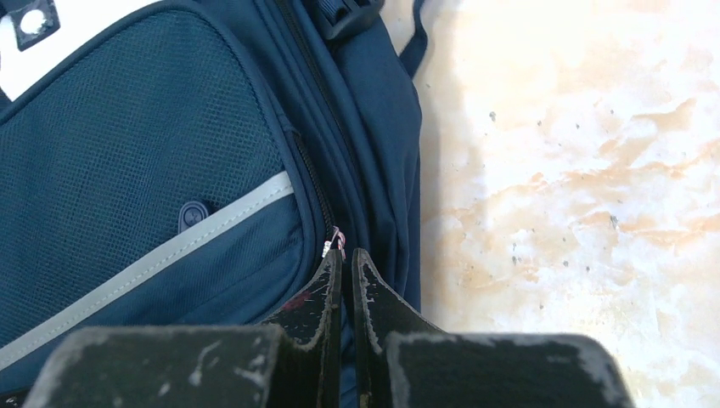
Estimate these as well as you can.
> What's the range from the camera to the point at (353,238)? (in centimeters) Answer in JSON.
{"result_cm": 16.1}
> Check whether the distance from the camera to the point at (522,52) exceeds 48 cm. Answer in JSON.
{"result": false}
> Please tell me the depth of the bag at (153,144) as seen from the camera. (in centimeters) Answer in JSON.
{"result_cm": 16.5}
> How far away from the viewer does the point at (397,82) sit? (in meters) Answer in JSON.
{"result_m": 0.189}
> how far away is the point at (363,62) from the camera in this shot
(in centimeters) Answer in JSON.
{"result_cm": 18.7}
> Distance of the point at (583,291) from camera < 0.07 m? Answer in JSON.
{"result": false}
